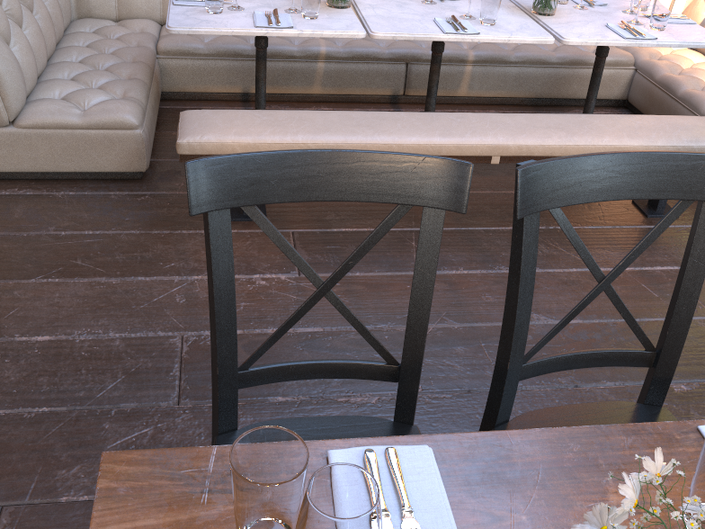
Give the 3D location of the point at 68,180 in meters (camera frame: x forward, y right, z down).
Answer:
(3.34, -1.20, -0.36)

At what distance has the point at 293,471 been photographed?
3.22ft

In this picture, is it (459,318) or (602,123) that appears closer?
(459,318)

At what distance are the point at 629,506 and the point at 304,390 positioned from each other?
1614 mm

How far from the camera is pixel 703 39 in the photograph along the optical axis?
3.46 meters

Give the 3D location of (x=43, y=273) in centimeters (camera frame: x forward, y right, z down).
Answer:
(275, -107, 3)

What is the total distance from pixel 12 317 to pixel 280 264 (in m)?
0.92

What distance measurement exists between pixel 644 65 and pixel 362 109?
1.60 m

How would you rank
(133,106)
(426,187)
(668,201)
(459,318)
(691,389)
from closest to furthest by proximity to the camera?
(426,187) → (691,389) → (459,318) → (133,106) → (668,201)

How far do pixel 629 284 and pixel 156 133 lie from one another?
227 cm

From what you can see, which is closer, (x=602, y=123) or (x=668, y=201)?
(x=602, y=123)

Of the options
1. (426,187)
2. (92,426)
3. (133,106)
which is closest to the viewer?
(426,187)

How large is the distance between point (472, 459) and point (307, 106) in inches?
131

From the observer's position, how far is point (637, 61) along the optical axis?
4.46m

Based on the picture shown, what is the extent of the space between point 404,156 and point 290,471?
587 mm

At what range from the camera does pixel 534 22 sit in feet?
11.4

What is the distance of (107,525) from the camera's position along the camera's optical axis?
1.02 m

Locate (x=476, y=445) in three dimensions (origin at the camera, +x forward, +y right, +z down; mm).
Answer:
(1184, 182, 266)

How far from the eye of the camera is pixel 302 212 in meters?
3.25

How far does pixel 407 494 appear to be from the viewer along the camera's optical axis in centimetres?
109

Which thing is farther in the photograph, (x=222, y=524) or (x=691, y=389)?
(x=691, y=389)

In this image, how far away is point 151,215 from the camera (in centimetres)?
314

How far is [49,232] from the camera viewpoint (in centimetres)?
298
